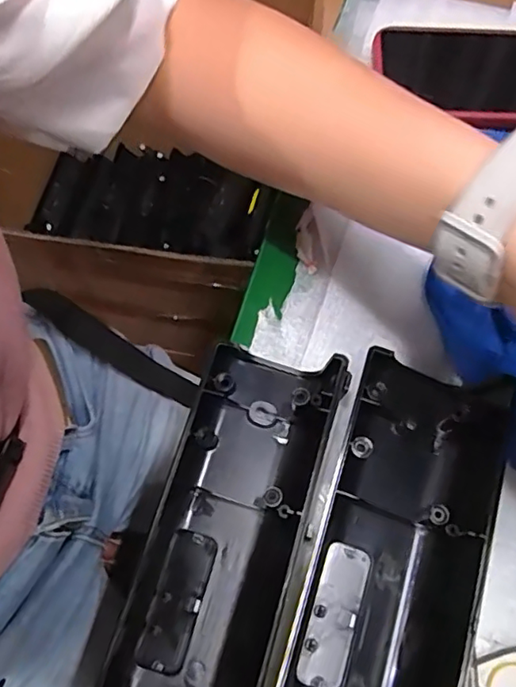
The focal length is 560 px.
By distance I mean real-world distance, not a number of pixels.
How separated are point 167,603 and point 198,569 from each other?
0.067 feet

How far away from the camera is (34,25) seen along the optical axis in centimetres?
22.2

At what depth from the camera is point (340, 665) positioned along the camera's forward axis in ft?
0.771

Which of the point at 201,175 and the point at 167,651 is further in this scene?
the point at 201,175

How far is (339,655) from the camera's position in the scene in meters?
0.237

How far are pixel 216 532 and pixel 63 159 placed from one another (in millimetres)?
1217

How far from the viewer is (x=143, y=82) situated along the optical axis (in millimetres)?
283

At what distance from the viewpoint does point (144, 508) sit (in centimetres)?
49.6

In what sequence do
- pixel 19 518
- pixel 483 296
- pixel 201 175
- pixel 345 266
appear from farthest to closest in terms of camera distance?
1. pixel 201 175
2. pixel 19 518
3. pixel 345 266
4. pixel 483 296

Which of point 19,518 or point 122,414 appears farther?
point 122,414

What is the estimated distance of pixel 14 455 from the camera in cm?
36.2

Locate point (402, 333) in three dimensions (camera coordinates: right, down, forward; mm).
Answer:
(77, -3, 305)

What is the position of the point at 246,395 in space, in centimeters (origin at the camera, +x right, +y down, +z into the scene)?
(-0.6, 2.8, 29.0)

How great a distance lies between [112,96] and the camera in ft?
0.913

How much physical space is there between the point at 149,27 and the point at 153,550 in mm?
244

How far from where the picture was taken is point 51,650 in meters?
0.415

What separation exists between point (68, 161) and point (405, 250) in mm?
1157

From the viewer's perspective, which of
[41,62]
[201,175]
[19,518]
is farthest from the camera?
[201,175]

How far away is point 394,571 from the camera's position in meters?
0.252

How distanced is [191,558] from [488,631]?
0.139 metres

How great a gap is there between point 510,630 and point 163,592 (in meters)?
0.159

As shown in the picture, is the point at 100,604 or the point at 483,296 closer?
the point at 483,296

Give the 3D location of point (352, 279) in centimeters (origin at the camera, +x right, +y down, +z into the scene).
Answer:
(5.2, -3.4, 31.9)
